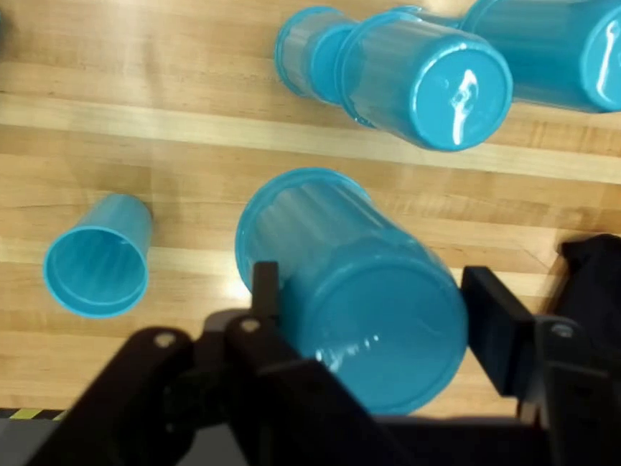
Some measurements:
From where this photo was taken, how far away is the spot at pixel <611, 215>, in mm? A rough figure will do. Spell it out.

five hundred fifty millimetres

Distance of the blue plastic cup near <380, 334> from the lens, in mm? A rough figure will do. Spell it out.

one hundred forty-nine millimetres

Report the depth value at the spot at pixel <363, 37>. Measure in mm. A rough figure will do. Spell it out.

three hundred fifteen millimetres

